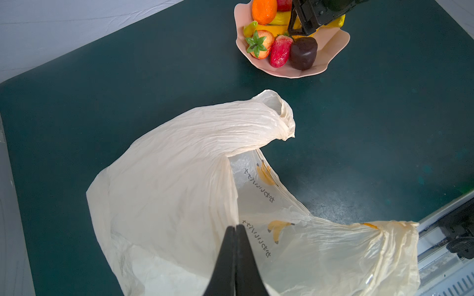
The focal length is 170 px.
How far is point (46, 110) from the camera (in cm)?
40.8
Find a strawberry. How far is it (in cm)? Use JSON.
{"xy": [284, 41], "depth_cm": 35.6}
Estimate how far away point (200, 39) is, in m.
0.431
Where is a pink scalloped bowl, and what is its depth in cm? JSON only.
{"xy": [331, 38], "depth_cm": 36.9}
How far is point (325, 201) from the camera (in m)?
0.341
